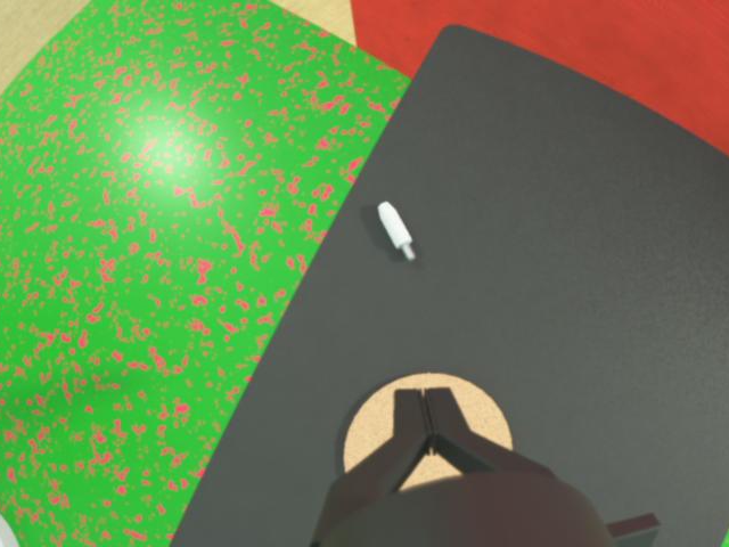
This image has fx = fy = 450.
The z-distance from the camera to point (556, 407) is 10.0 inches.
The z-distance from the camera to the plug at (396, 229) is 10.9 inches.
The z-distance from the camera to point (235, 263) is 11.5 inches.
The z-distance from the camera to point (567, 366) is 10.2 inches.
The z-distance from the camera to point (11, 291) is 11.9 inches.
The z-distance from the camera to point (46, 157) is 13.1 inches.
